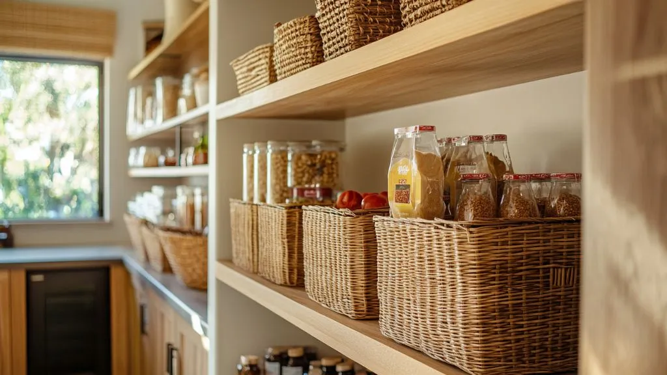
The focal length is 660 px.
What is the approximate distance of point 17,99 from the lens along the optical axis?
412 centimetres

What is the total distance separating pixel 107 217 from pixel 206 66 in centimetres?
191

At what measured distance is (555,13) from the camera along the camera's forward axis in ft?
2.15

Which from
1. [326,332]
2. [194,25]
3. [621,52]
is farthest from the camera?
[194,25]

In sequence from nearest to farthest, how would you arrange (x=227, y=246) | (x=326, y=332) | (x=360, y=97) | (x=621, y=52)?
1. (x=621, y=52)
2. (x=326, y=332)
3. (x=360, y=97)
4. (x=227, y=246)

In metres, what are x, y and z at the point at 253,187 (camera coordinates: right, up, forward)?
(-0.22, 0.00, 1.80)

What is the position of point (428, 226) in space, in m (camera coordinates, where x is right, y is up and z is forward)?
(0.13, -0.05, 0.87)

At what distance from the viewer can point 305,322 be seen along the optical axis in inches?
50.9

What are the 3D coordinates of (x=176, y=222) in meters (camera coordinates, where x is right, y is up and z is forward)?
(-0.78, -0.17, 3.26)

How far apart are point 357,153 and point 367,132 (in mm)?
94

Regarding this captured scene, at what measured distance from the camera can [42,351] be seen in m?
3.40

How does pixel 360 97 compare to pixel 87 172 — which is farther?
pixel 87 172

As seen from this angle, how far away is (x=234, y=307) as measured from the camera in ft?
6.23

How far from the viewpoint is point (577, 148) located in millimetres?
1107

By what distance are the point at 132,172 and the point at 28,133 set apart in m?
0.77

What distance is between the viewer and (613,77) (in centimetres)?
55

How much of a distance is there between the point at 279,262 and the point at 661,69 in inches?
43.6

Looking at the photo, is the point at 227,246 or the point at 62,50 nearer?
the point at 227,246

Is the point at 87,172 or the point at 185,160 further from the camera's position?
the point at 87,172

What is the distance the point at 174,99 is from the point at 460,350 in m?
2.63

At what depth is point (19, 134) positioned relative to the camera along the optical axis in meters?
4.12

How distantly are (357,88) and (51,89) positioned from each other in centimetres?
346

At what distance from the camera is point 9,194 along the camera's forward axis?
13.4 feet
